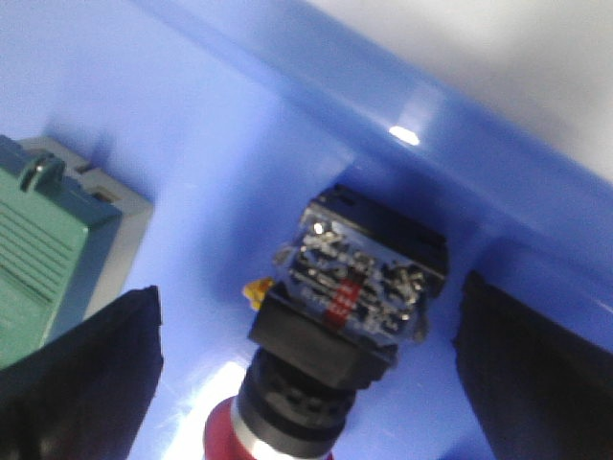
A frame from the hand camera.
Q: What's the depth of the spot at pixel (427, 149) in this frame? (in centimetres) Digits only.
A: 9.6
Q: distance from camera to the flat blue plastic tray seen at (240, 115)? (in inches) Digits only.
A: 5.2
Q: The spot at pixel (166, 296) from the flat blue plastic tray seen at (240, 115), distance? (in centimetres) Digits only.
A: 6.7
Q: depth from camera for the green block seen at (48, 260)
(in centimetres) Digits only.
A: 12.8
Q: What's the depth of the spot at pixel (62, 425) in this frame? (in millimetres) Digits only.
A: 71
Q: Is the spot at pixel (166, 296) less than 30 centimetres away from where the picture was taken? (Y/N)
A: Y
